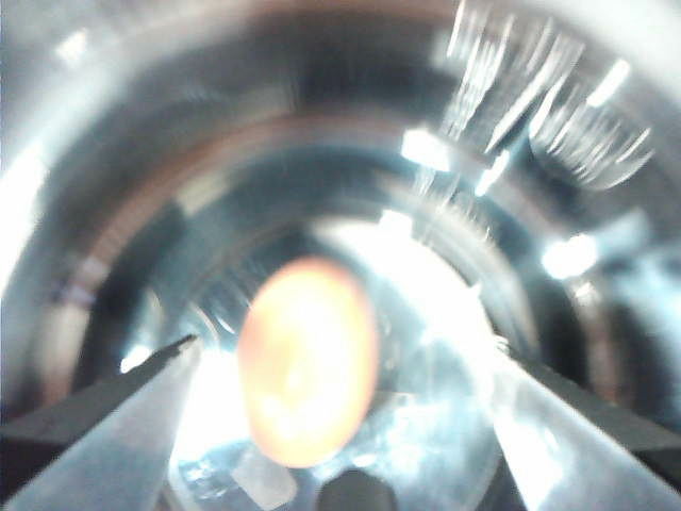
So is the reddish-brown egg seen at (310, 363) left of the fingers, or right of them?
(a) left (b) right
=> a
